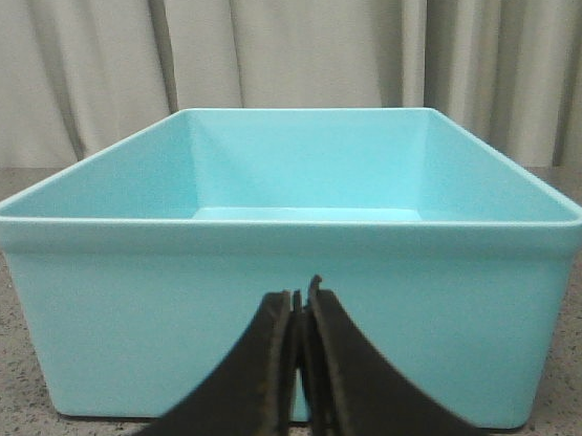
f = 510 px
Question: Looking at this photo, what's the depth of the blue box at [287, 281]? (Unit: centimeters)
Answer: 20.6 cm.

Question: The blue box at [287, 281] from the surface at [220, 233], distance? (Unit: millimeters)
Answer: 33 mm.

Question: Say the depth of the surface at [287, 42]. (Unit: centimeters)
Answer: 64.7 cm.

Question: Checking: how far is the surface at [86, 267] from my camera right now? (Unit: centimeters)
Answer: 21.0 cm.

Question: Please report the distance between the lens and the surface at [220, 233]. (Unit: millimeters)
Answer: 198 mm.

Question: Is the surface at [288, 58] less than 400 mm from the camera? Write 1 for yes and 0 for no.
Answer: 0

